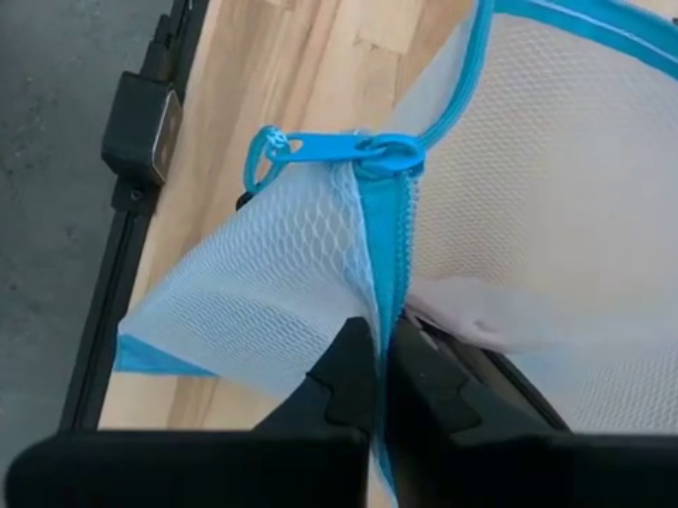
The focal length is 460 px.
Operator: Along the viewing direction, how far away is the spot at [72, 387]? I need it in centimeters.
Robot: ~25.6 cm.
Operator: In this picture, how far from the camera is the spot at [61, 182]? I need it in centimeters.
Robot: ~87.3 cm.
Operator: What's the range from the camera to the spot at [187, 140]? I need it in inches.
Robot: ~11.1 in.
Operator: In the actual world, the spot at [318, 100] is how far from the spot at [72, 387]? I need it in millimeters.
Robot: ~231 mm.
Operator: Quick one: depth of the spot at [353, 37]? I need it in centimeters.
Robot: ~31.6 cm.
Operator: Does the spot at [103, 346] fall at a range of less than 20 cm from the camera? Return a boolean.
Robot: False
